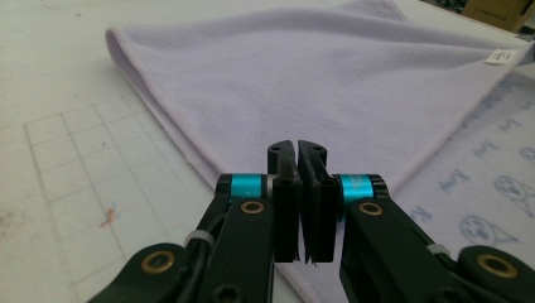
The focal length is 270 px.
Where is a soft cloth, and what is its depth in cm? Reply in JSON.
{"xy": [338, 77], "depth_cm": 24.6}
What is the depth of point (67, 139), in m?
0.17
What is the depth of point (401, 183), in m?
0.17
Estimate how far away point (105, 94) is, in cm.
20.1
